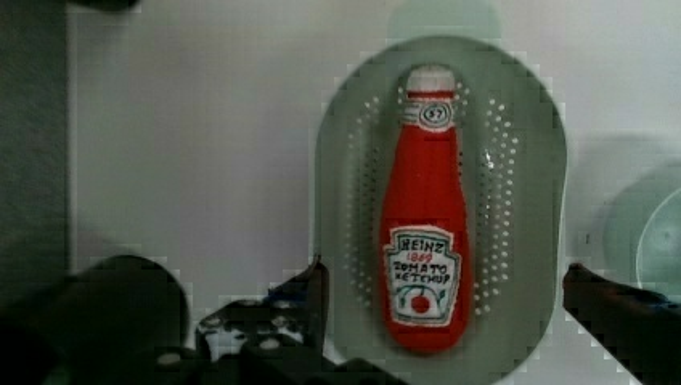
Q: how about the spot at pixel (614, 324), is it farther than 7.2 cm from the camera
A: yes
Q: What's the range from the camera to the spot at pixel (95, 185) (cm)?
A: Approximately 36.8 cm.
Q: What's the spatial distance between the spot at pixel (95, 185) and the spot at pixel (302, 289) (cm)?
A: Best guess: 29.5 cm.
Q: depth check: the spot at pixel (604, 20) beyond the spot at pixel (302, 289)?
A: yes
